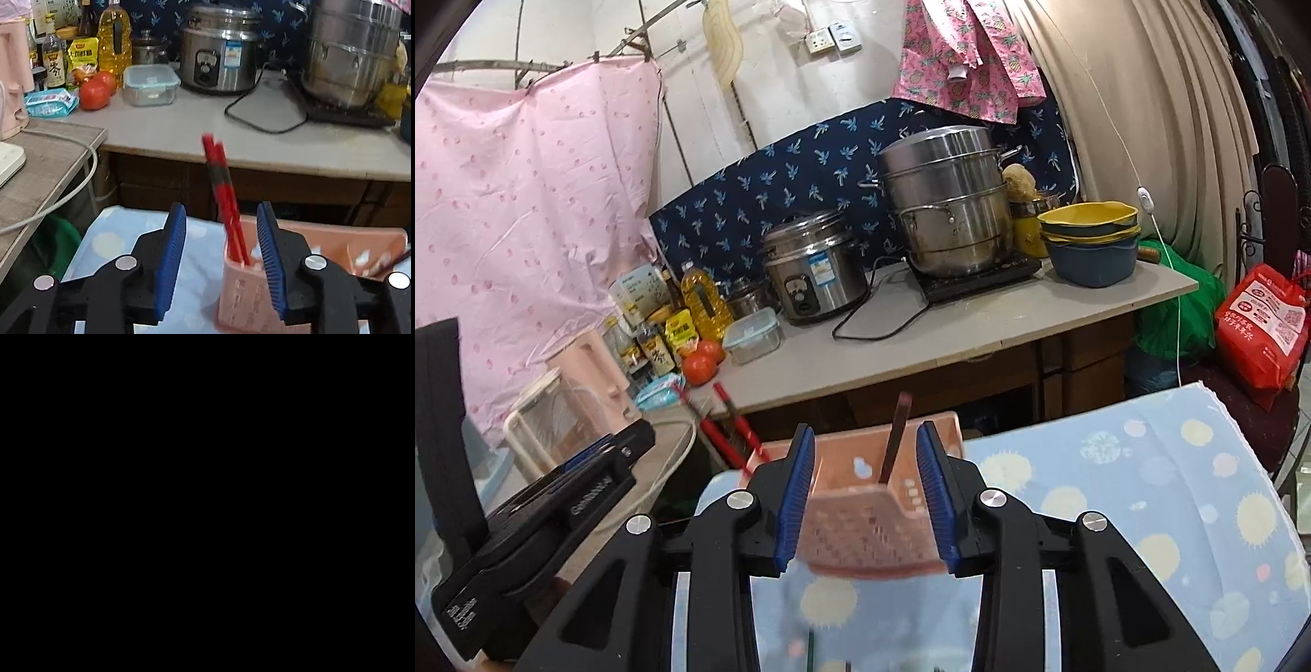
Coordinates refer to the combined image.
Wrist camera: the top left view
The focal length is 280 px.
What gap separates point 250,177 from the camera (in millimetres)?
689

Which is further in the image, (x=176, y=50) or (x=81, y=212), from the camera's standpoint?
(x=176, y=50)

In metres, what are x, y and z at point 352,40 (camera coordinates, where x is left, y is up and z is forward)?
(-0.371, 0.312, 0.589)

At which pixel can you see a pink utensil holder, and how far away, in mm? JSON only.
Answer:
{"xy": [248, 297], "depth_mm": 246}

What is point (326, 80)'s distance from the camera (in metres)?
0.686

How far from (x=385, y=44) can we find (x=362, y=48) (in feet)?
0.255

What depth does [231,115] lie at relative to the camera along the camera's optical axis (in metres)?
0.711

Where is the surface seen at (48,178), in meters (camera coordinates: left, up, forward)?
(0.264, -0.025, 0.421)

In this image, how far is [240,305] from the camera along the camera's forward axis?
10.20 inches

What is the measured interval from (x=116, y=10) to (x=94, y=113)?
0.328 meters

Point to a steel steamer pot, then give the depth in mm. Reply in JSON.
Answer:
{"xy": [353, 45], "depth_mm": 594}

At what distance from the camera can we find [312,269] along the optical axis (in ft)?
0.242

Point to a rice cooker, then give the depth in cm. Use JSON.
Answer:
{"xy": [220, 54], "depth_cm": 73.5}

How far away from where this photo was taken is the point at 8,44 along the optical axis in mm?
414

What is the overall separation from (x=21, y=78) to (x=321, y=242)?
1.925 feet

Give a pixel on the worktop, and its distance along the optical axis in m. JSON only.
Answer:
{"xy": [312, 137], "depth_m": 0.658}

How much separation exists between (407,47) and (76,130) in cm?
113.6

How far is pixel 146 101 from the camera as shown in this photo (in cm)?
72.6

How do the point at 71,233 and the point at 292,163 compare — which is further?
the point at 71,233

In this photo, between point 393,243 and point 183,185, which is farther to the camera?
point 183,185

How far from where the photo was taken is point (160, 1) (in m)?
0.941
